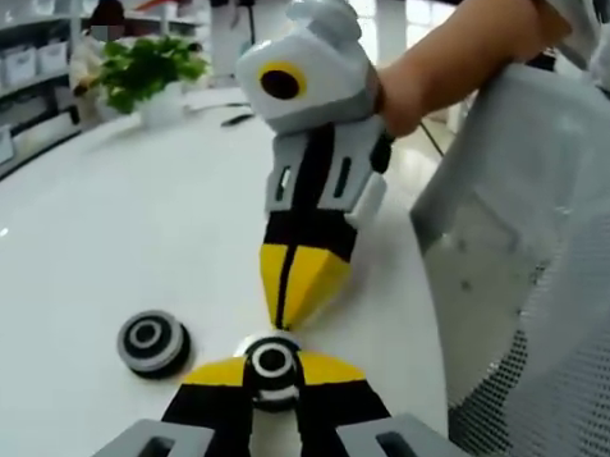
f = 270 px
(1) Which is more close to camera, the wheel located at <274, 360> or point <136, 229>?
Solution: the wheel located at <274, 360>
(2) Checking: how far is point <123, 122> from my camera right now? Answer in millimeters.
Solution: 900 millimeters
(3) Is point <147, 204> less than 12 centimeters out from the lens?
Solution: no
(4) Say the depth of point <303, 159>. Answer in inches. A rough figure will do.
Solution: 7 inches
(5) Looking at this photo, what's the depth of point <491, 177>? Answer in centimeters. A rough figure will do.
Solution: 20 centimeters
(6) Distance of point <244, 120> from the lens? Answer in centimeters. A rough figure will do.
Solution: 64 centimeters
